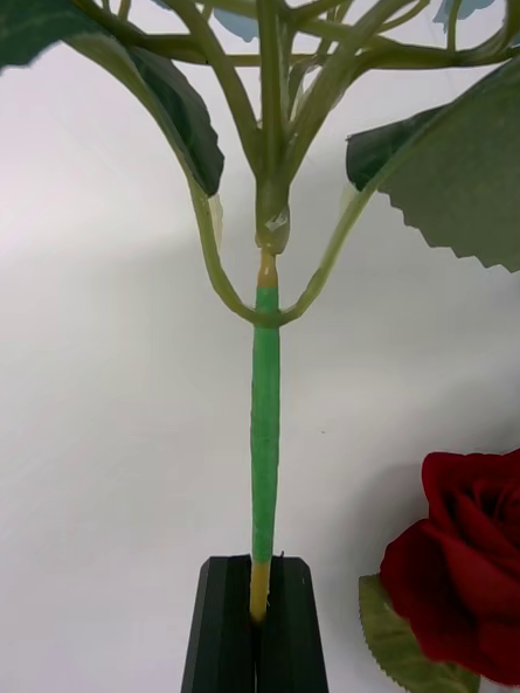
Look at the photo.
**I need to know if the red bloom at (484, 587) is closer than 30 cm to the camera. Yes or no?**
yes

**Looking at this photo, what's the depth of point (496, 577) (cm)?**
The picture puts point (496, 577) at a depth of 15.5 cm.

**checking depth order, point (519, 492) or point (311, 531) nearer the camera?**
Of point (311, 531) and point (519, 492), the one nearer the lens is point (519, 492).

